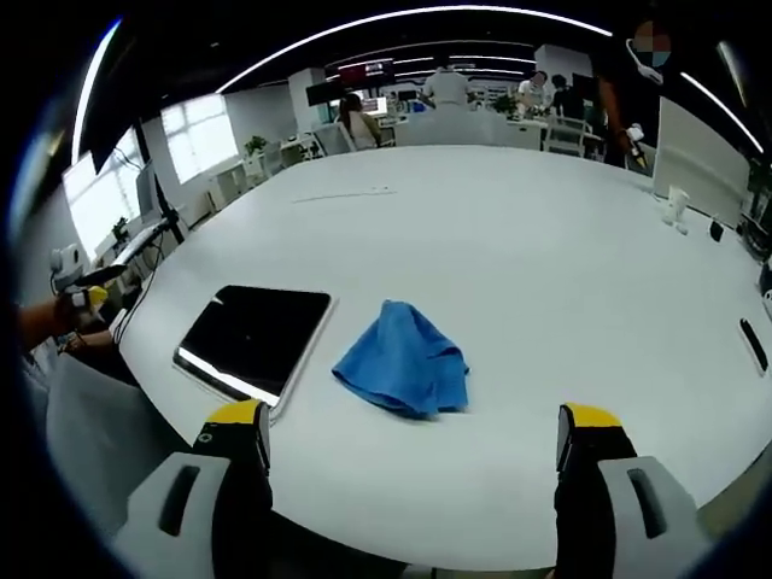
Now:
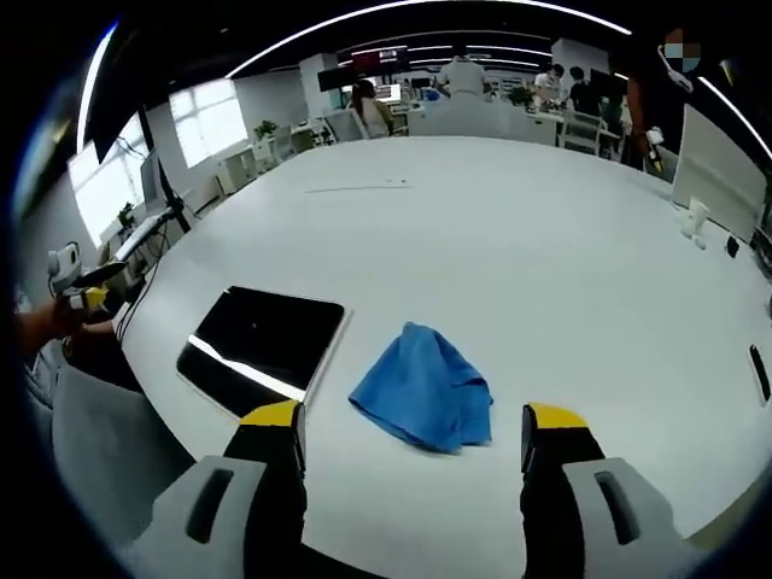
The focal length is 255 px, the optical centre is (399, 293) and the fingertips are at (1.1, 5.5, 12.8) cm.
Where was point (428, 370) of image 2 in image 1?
[404, 342]
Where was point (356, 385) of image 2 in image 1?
[339, 359]
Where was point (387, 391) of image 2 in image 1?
[367, 363]
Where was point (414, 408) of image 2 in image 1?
[391, 377]
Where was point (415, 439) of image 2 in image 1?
[393, 403]
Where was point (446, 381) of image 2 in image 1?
[422, 353]
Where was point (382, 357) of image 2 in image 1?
[364, 334]
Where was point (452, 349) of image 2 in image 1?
[427, 322]
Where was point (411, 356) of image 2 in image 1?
[388, 329]
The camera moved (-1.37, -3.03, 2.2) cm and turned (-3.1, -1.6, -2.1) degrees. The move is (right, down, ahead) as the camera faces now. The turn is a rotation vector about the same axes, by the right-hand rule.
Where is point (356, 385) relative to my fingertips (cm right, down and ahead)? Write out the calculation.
In image 1: (339, 359)
Lens distortion: small
Without the rotation = (339, 359) rotated by (3.1, 1.6, 2.1) degrees = (345, 342)
Disparity in y = 342 - 385 = -43 px
Pixels from centre = 342 - 293 = 49 px
Depth = (focal length * move down - pixels from centre * move ahead) / disparity = (255 * (-3.03) - 49 * 2.2) / (-43) = (-772.65 - 107.8) / (-43) = -880.45 / (-43) = 20.5 cm
Right of the camera ~ -3.7 cm
Down from the camera ~ 7.9 cm
Offset = (right, down, depth) - fingertips = (-3.7, 7.9, 20.5) - (1.1, 5.5, 12.8) = (-4.8, 2.4, 7.7) cm
Would the fingertips close on that exact spot? no
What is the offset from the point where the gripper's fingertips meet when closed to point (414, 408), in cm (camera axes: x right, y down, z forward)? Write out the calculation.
In image 1: (391, 377)
Lens distortion: too large to triangulate
Estimated depth ~ 16.9 cm
Right of the camera ~ 1.1 cm
Down from the camera ~ 8.2 cm
Offset = (right, down, depth) - fingertips = (1.1, 8.2, 16.9) - (1.1, 5.5, 12.8) = (0.0, 2.7, 4.1) cm
Would the fingertips close on that exact spot? no
